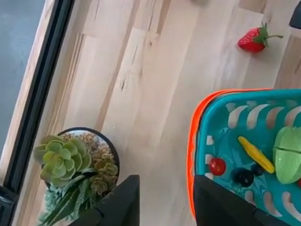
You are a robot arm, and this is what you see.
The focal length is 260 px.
| fingertip plane to the small succulent pot at <74, 168> | 181 millimetres |
| lateral correction for the toy strawberry at <254, 39> | Right |
| L/R of the small succulent pot at <74, 168> w.r.t. gripper | Left |
| Hand cam up/down from the gripper's centerline for the toy strawberry at <254, 39> | Up |
